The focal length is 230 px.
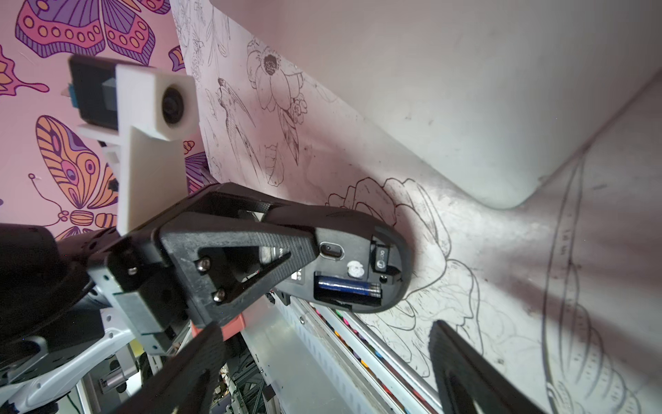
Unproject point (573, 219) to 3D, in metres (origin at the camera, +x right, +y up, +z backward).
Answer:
(0.085, -0.005, -0.080)

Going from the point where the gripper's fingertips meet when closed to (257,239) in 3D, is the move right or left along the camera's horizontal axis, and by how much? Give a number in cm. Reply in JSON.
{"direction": "left", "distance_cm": 3.8}

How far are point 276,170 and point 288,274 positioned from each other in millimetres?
138

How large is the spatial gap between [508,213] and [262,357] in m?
0.672

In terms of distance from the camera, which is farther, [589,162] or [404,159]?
[404,159]

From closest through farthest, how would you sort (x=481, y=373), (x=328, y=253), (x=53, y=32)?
(x=481, y=373) < (x=328, y=253) < (x=53, y=32)

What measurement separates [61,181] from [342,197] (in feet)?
1.878

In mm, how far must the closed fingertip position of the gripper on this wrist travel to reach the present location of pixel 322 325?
189

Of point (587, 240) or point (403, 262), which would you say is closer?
point (587, 240)

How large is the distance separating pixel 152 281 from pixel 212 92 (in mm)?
297

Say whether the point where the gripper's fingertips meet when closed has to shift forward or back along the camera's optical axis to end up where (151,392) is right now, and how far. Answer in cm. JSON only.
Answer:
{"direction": "back", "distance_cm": 3.3}

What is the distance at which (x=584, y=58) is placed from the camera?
66mm

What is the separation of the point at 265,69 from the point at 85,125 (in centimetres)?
13.5

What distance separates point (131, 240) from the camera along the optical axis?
0.122 meters

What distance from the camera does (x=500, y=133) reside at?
82 mm

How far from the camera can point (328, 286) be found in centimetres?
14.3

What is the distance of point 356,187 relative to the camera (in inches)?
6.27

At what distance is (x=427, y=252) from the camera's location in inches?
5.10

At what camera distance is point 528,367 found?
0.344ft

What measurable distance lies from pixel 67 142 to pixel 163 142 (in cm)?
47.6

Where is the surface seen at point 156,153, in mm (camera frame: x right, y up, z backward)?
(-99, 27, -136)

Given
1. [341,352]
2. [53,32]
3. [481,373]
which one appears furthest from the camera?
[53,32]

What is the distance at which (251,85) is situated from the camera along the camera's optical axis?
239 millimetres

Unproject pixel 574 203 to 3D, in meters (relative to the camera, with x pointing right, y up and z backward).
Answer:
(0.084, 0.000, -0.078)

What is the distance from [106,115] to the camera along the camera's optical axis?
119 millimetres

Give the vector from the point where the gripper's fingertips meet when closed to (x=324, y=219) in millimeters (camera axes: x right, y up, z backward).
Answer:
(-1, 42, -40)

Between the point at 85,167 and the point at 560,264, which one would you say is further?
the point at 85,167
